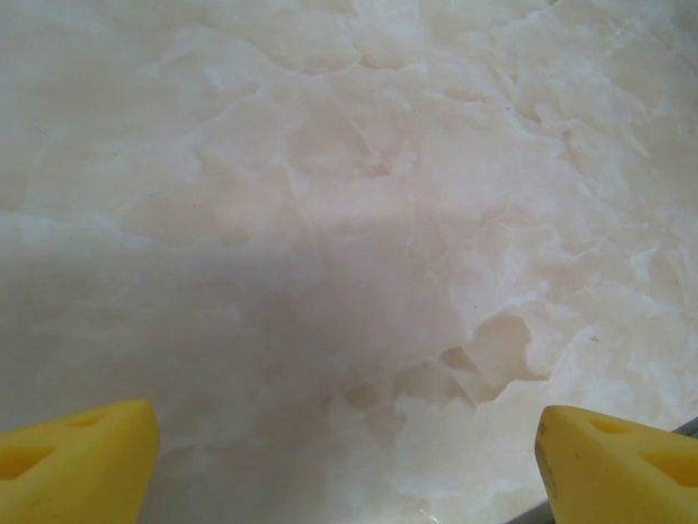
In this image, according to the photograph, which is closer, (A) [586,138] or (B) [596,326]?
(B) [596,326]

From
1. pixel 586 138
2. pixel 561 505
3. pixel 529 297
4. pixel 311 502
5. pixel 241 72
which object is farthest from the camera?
pixel 586 138

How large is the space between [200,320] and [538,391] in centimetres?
11.9

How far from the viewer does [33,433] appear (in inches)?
2.91

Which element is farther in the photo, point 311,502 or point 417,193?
point 417,193

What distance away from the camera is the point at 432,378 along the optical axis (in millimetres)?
142

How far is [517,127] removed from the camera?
0.616 ft

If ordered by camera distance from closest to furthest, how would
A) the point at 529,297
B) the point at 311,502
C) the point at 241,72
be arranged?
1. the point at 311,502
2. the point at 241,72
3. the point at 529,297

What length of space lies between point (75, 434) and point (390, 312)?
9.3 centimetres

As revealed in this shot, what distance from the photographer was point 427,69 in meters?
0.176

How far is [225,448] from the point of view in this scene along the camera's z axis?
0.373 feet

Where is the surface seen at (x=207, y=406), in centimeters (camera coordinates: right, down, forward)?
(-3.8, 3.8, 11.5)

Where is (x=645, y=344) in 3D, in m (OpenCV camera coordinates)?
(0.125, 0.035, 0.184)

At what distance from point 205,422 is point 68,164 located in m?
0.079

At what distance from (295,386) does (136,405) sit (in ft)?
0.156

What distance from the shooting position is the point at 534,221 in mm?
177

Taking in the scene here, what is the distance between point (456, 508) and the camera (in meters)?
0.134

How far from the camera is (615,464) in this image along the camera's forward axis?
69mm

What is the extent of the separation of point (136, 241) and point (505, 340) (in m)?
0.125

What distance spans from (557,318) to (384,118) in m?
0.101

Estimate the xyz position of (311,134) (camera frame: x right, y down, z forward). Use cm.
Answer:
(-1.3, -4.3, 14.8)

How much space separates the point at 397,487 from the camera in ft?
0.422
